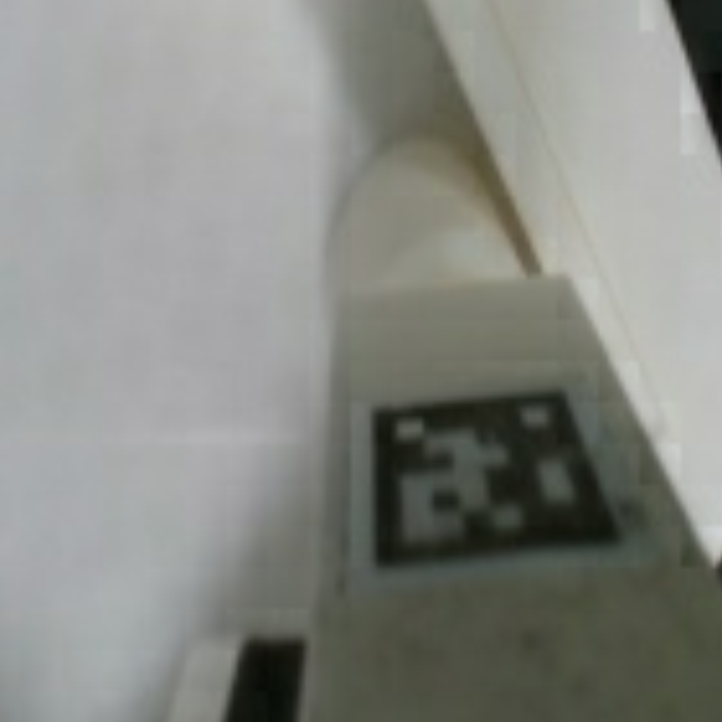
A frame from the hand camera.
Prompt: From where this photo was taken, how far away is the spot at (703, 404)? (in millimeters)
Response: ~129 millimeters

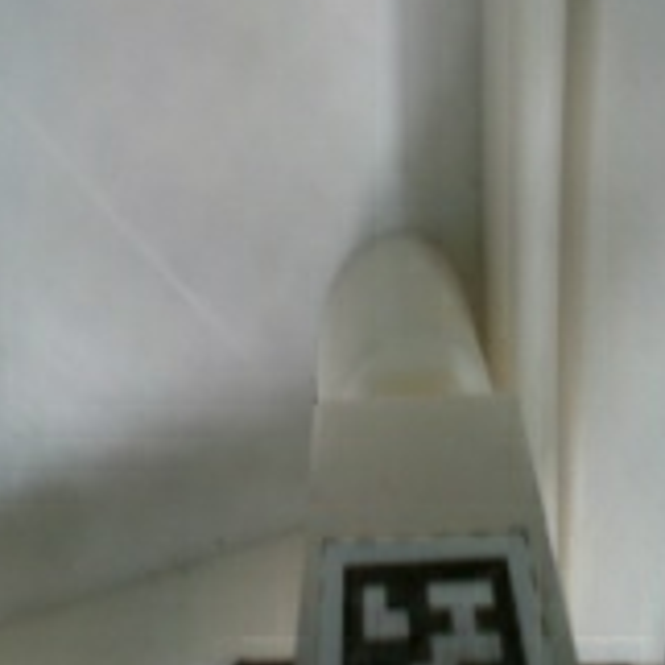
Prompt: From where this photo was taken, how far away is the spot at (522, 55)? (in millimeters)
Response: ~96 millimeters

